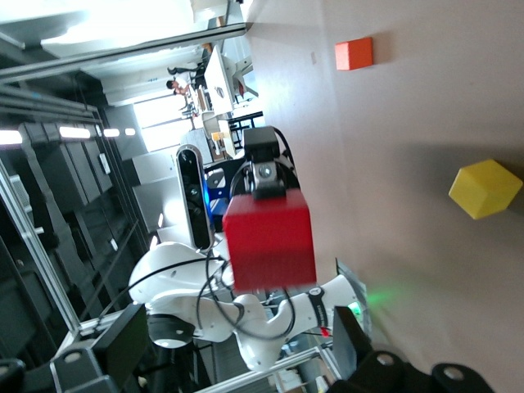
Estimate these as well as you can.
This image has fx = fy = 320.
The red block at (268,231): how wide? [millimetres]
61 mm
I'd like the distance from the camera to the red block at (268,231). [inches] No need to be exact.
9 in
